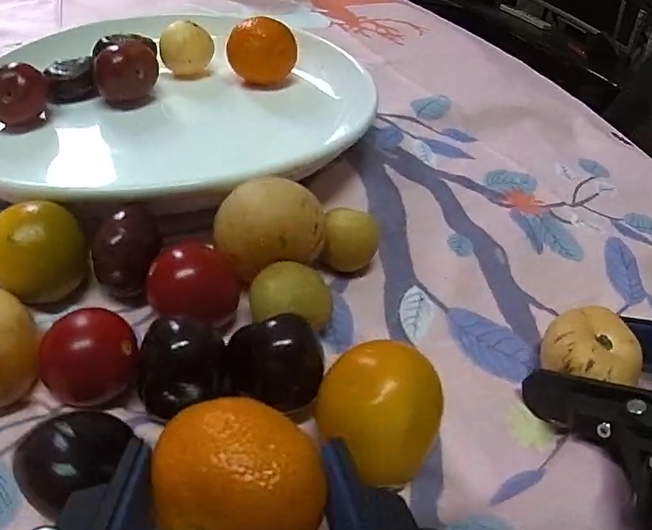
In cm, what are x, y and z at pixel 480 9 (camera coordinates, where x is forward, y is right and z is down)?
(105.5, 41.1, -64.3)

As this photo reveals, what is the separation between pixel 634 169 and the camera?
33.1cm

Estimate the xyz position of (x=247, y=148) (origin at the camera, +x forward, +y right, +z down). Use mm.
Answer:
(247, -39, -62)

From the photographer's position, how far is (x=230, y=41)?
0.934 feet

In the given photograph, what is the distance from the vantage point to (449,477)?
0.136 meters

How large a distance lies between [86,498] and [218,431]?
0.032 metres

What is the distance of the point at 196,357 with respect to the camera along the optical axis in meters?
0.127

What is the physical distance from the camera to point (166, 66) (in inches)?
11.58

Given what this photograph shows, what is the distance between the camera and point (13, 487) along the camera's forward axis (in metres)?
0.109

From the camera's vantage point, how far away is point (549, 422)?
0.158 m

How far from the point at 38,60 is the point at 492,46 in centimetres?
45.5

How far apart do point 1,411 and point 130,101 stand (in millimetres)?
210

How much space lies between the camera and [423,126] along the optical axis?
12.16 inches

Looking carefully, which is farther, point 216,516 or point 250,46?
point 250,46

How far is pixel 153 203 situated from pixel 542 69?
1084 mm

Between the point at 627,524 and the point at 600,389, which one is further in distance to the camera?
the point at 600,389

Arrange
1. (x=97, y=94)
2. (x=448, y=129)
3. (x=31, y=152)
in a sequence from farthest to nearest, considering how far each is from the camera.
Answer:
(x=448, y=129)
(x=97, y=94)
(x=31, y=152)

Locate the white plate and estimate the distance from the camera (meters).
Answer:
[155,161], 0.227 meters
